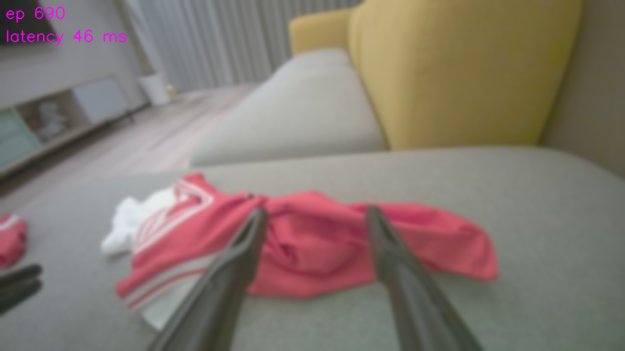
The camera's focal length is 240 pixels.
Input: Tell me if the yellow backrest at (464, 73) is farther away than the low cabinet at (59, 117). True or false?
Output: false
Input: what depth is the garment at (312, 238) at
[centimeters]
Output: roughly 21.2 cm
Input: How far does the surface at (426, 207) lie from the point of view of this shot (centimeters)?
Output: roughly 22.1 cm
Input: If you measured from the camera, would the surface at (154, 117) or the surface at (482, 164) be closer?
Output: the surface at (482, 164)
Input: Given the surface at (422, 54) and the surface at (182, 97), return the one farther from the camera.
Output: the surface at (182, 97)
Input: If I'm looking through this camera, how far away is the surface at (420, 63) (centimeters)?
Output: roughly 45.6 cm
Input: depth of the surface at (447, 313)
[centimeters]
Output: roughly 6.0 cm
